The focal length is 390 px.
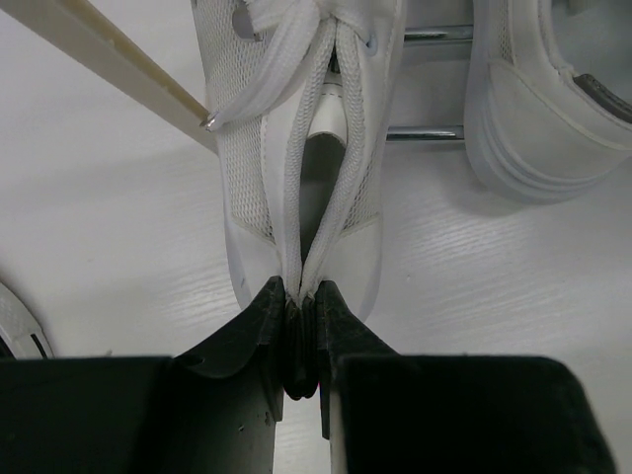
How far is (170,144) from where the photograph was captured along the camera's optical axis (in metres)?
0.259

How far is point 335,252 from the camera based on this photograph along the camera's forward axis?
0.434 feet

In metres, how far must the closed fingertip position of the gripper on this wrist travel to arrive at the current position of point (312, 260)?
0.027

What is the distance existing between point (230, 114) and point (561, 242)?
209mm

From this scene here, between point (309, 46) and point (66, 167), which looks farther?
point (66, 167)

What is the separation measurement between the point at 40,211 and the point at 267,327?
25.6 centimetres

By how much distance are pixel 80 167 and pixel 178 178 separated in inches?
2.86

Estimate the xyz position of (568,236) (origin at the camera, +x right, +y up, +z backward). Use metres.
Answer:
(0.150, 0.004, -0.230)

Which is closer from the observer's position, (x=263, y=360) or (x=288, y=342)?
(x=263, y=360)

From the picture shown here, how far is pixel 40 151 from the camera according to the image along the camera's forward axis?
0.270 meters

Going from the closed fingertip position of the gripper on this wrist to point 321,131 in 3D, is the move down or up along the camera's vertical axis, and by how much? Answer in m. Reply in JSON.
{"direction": "up", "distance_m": 0.047}

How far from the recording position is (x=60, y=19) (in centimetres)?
10.3

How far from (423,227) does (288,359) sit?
158mm

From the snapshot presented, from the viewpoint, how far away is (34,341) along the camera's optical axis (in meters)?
0.253

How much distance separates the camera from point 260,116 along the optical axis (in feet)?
0.370

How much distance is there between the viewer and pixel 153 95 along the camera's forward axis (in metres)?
0.151

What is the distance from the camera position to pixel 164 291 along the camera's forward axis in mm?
256

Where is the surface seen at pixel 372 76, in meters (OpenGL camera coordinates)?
(0.014, 0.044, -0.102)

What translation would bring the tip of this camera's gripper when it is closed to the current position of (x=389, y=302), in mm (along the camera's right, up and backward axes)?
(50, -21, -90)

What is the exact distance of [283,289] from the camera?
126 mm

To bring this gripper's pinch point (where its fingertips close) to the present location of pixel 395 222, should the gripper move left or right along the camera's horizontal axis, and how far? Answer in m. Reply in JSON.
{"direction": "right", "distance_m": 0.054}

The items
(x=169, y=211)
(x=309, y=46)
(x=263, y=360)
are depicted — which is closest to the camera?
(x=263, y=360)

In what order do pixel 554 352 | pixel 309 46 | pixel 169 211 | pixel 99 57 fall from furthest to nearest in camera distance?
pixel 169 211
pixel 554 352
pixel 99 57
pixel 309 46

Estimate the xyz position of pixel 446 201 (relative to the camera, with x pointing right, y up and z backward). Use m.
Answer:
(0.079, 0.025, -0.238)

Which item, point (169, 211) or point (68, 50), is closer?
point (68, 50)

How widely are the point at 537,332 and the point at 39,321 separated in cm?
32.6

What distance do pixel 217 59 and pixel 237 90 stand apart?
0.019 metres
